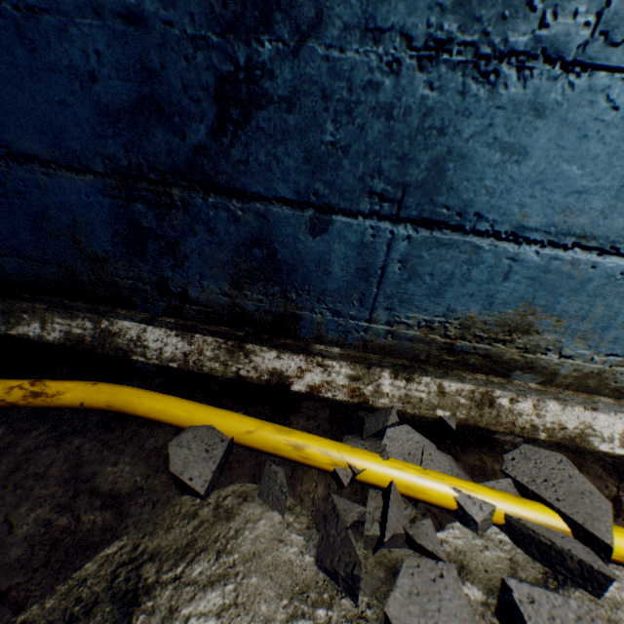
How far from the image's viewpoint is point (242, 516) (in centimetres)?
71

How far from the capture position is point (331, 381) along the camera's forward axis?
3.39 feet

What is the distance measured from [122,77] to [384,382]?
3.45 feet

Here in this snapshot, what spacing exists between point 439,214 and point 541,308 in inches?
15.5

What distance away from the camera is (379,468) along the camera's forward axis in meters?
0.82

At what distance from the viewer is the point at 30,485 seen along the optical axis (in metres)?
0.77

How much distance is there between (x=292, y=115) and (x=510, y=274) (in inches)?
25.7

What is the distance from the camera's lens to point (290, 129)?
0.70 metres

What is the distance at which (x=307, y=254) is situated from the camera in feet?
2.82

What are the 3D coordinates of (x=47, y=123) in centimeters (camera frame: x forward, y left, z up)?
(77, 66, 47)

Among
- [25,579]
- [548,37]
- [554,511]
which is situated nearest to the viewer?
[548,37]

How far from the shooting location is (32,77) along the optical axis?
722 millimetres

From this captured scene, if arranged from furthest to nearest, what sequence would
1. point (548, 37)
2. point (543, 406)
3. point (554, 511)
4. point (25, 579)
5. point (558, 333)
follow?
point (543, 406) > point (558, 333) > point (554, 511) > point (25, 579) > point (548, 37)

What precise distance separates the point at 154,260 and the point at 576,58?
3.53 ft

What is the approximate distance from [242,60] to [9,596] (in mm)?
1157

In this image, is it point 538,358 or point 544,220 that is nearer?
point 544,220

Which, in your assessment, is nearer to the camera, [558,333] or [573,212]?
[573,212]

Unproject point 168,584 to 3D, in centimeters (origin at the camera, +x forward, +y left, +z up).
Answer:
(59, 27, -52)

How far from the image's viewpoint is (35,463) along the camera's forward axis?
809mm

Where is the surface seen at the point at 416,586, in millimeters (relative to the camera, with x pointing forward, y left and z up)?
(588, -197, -517)

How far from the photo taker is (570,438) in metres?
0.97

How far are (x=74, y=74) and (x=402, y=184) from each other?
30.8 inches

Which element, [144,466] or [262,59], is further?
[144,466]
